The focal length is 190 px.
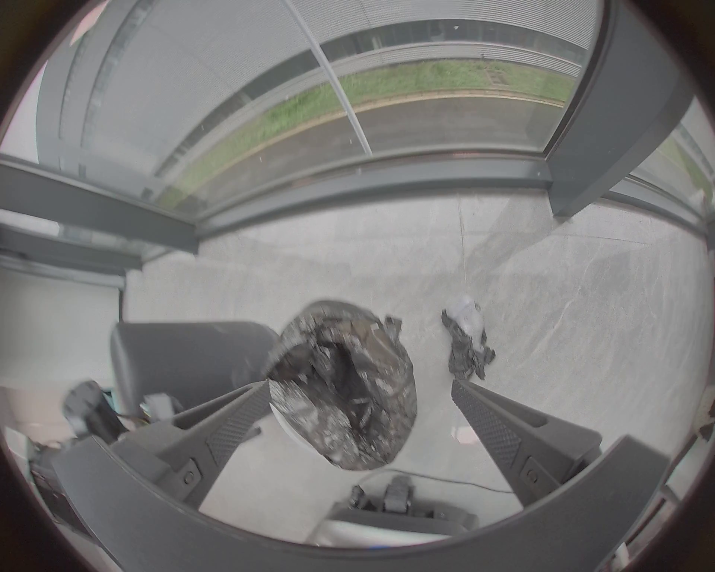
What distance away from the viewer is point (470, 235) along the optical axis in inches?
16.60

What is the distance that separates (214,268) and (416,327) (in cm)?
84.3

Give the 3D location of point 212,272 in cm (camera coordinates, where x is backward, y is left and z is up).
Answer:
(-74.1, 65.1, 7.0)

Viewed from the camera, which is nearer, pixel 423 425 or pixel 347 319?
pixel 347 319

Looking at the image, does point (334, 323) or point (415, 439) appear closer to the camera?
point (334, 323)

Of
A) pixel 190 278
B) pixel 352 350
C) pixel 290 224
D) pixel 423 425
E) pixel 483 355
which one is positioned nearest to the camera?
pixel 352 350

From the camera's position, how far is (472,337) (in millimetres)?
351

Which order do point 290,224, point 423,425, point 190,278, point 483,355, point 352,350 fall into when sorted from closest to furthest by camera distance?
1. point 352,350
2. point 483,355
3. point 423,425
4. point 290,224
5. point 190,278

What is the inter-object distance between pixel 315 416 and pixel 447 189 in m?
0.57

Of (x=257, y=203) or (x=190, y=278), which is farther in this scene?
(x=190, y=278)

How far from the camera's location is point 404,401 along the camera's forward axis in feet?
0.77

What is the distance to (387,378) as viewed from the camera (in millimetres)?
233

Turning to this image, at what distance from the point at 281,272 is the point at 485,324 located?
1.952 feet

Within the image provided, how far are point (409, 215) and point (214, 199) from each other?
0.71m

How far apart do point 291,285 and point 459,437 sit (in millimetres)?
648

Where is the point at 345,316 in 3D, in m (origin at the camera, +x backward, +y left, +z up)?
(-0.260, 0.017, -0.039)

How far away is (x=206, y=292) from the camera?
2.468 feet

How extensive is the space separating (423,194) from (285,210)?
1.414 feet

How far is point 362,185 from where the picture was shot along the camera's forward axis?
47.3 cm

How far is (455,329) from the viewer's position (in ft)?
1.22

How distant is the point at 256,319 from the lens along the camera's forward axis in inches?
24.73

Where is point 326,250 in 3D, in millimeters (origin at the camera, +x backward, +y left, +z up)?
(-547, 89, 107)

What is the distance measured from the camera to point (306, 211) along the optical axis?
0.58m
